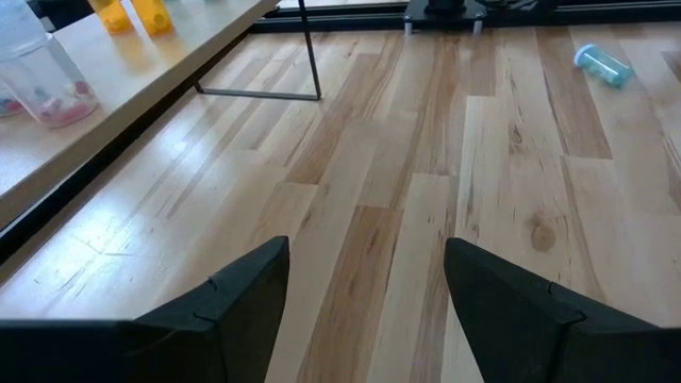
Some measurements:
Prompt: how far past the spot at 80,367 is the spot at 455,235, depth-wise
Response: 9.7 in

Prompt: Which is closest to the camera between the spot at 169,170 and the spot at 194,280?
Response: The spot at 194,280

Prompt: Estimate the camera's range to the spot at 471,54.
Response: 19.2 in

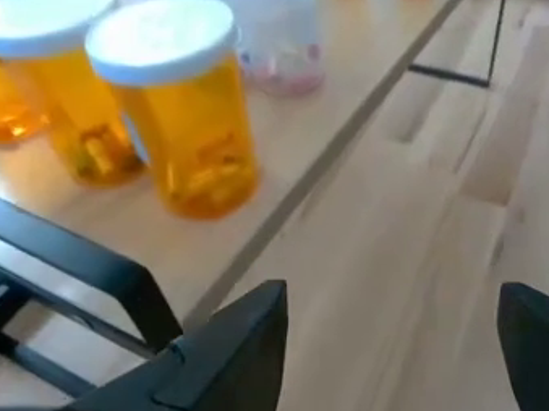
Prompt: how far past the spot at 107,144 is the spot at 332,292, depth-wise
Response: 5.1 in

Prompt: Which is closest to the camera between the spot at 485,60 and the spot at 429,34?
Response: The spot at 429,34

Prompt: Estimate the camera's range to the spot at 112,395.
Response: 2.5 in

